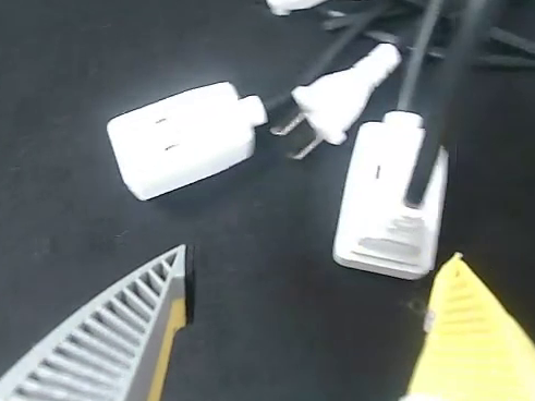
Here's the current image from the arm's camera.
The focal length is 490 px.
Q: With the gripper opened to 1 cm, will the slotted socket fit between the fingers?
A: no
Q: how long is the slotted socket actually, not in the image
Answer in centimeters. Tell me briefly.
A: Probably 5.7 cm.
